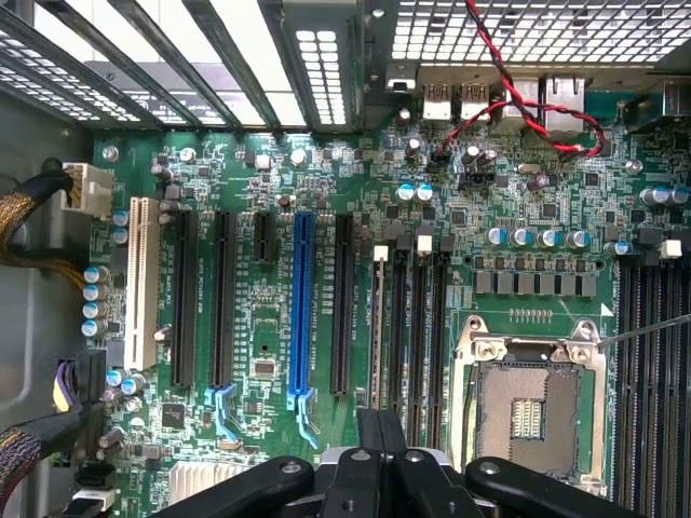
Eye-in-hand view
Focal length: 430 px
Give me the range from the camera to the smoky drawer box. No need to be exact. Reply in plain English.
I'd need a view that shows the smoky drawer box, and this one doesn't.
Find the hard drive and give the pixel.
I can't see the hard drive here.
Which is the far one, the CPU socket or point (x=230, y=75)? Reply in plain English.
Of the CPU socket and point (x=230, y=75), the one sitting further away is the CPU socket.
Ranking point (x=195, y=16) and point (x=539, y=122) by distance from the camera, which comes out farther? Reply in plain English.
Of point (x=195, y=16) and point (x=539, y=122), the more remote from the camera is point (x=539, y=122).
